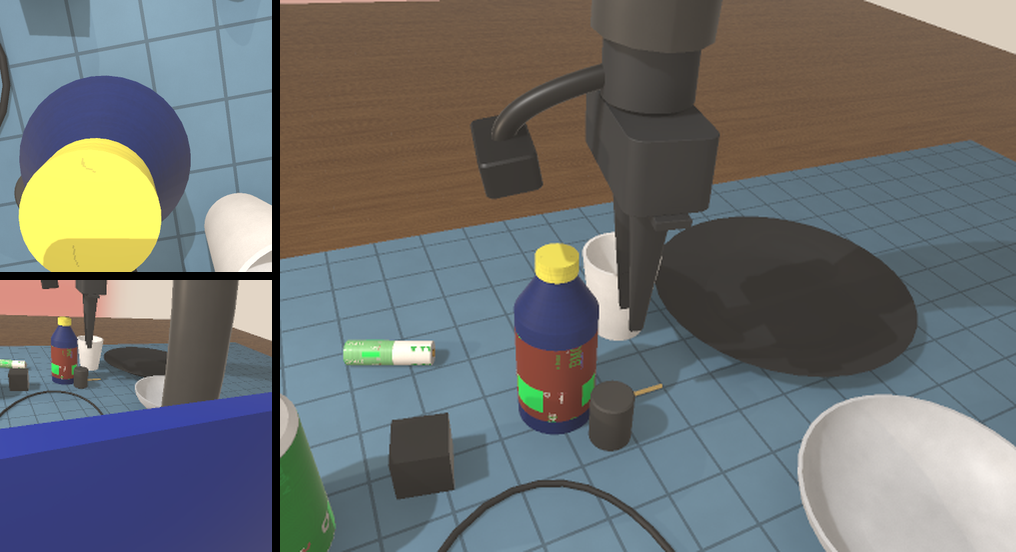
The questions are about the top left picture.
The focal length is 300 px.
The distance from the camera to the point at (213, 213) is 21.2 cm.
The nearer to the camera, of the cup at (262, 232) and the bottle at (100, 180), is the bottle.
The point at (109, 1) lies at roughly 19.6 cm from the camera.
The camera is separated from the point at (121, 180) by 6.2 cm.
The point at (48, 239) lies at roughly 6.4 cm from the camera.
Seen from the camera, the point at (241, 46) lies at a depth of 20.4 cm.
